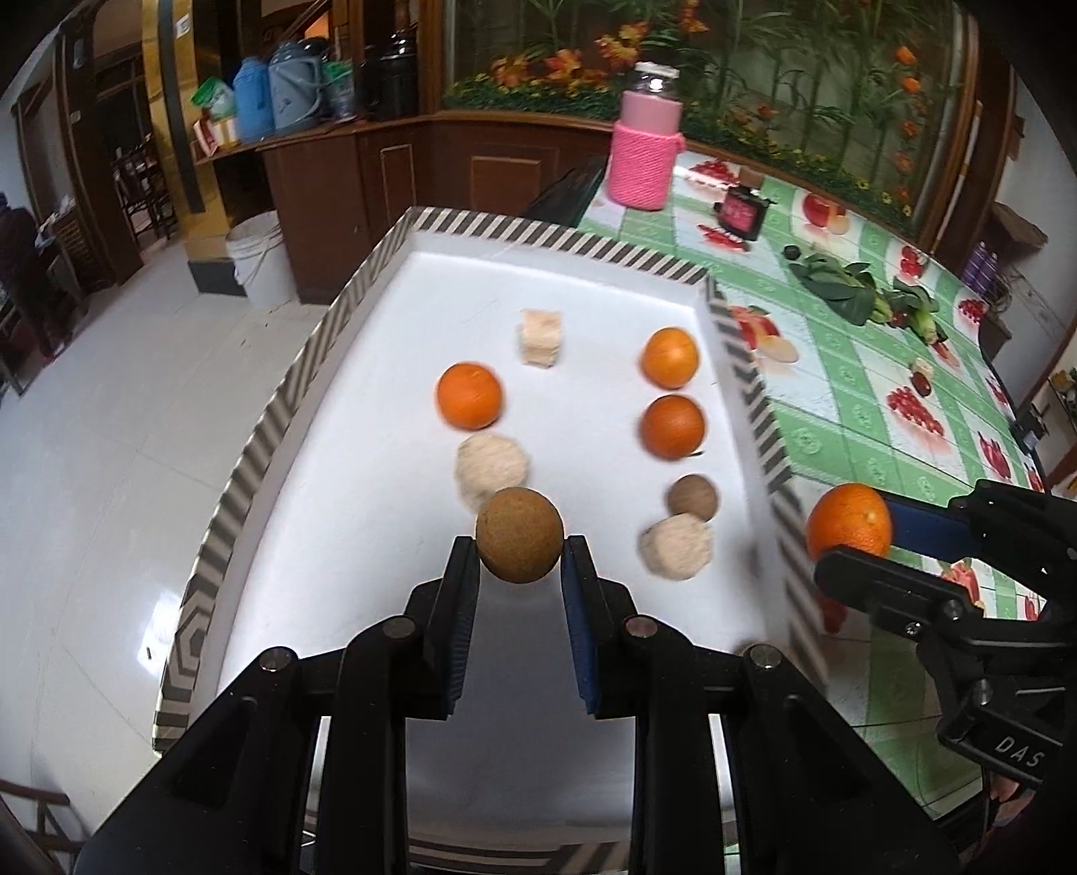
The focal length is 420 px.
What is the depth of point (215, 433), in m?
1.09
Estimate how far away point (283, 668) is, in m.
0.06
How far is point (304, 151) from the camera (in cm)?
97.2
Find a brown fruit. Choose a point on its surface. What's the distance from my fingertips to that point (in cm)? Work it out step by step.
Where the fingertips would meet: pixel (518, 549), depth ~ 13.1 cm
Brown fruit: pixel (517, 527), depth ~ 10.9 cm
Ahead = object depth - fingertip depth = 10.9 - 13.1 = -2.2 cm
Right of the fingertips ~ 0.0 cm
Down from the fingertips ~ -1.2 cm
Distance = sqrt(ahead**2 + right**2 + down**2) = sqrt((-2.2)**2 + 0.0**2 + (-1.2)**2) = 2.5 cm
